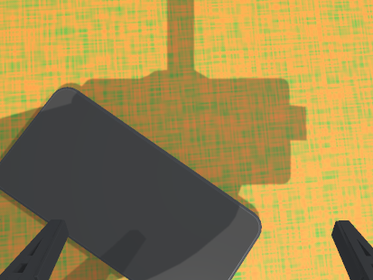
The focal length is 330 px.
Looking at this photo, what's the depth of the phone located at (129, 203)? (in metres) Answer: Roughly 0.185 metres from the viewpoint.
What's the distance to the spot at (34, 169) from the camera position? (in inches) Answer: I'd estimate 7.4 inches.
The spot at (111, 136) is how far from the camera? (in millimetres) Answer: Estimated at 189 millimetres.
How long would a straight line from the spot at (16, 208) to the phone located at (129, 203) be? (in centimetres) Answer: Looks like 6.6 centimetres.
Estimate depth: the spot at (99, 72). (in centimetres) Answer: It's about 20.2 centimetres away.
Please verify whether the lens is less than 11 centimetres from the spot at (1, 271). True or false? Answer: false
